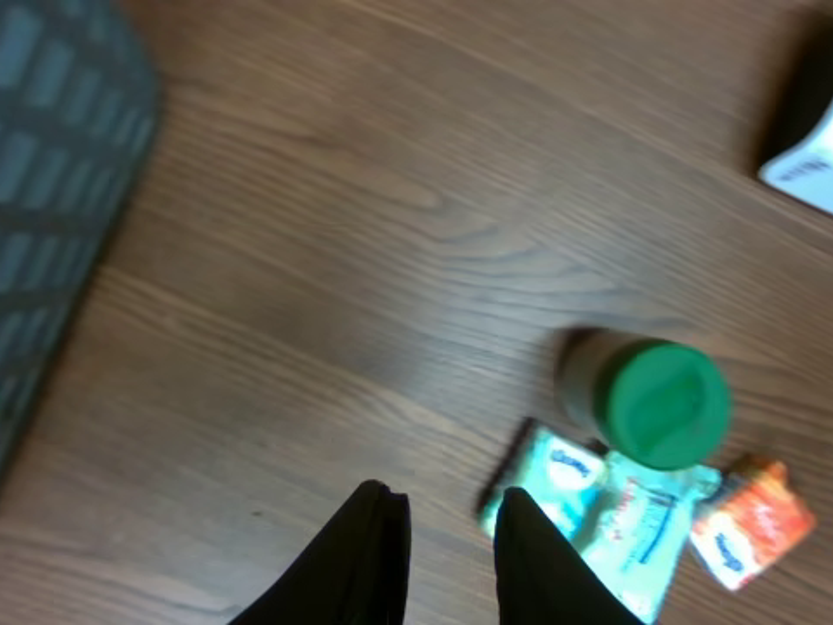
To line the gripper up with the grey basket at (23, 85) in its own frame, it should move 5.4 inches to the left and 2.3 inches up.
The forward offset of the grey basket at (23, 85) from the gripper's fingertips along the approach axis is 5.0 inches.
